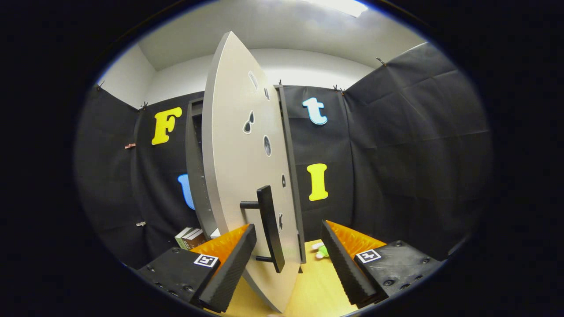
distance from camera to the spot at pixel column 313, row 143:
106.7 centimeters
3D distance between the spot at pixel column 313, row 143 and the spot at pixel column 180, row 103:
109.3 centimeters
Euclidean distance the spot at pixel column 328, row 104 to the spot at pixel column 406, row 161:
82.5 centimeters
